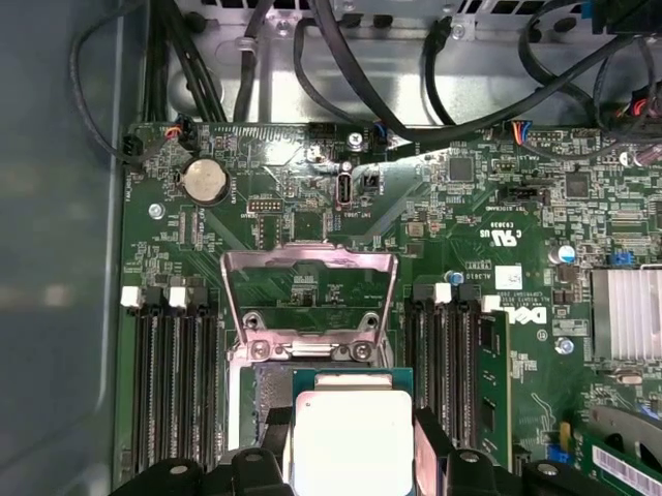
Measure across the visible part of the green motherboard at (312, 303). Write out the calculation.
Actual size ≈ 21.7 cm
Opposite edges: (122, 303), (593, 303)
Size in the image = 593 − 122 = 471 px
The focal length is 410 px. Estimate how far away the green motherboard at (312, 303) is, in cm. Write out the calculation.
Depth = focal length × actual size ÷ size in the image = 410 × 21.7 ÷ 471 = 18.9 cm
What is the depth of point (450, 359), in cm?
18.9
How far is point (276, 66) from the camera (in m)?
0.216
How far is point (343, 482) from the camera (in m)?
0.146
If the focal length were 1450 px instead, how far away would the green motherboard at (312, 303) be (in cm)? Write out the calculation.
Depth = focal length × actual size ÷ size in the image = 1450 × 21.7 ÷ 471 = 66.8 cm
